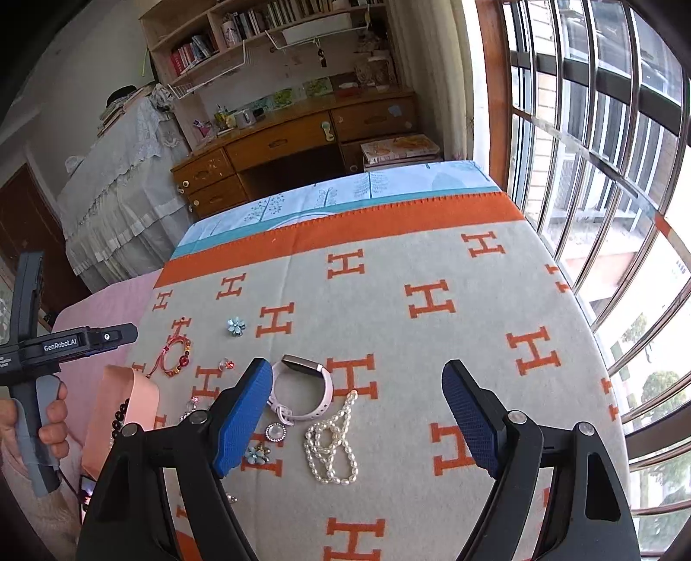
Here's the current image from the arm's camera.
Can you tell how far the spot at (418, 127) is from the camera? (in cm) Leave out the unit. 91.6
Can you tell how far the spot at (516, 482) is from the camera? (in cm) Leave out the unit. 4.3
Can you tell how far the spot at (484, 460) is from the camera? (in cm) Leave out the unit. 6.1
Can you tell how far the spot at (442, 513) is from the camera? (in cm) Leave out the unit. 14.3
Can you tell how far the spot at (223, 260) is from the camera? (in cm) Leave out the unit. 40.5
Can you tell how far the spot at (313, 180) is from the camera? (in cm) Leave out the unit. 122.2
